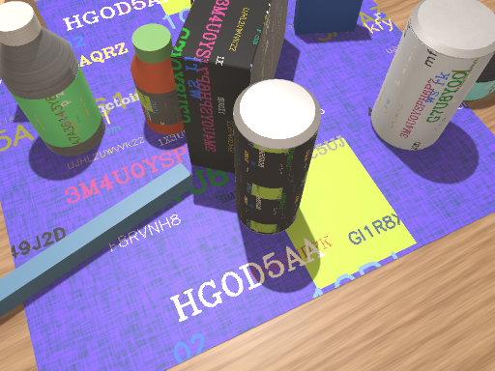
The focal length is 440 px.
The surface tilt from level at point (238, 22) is 0°.
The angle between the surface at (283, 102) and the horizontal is 0°.
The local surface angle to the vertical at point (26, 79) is 30°.
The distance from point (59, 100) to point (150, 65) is 3 in.
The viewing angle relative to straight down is 29°.
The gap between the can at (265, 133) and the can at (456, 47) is 4 in.
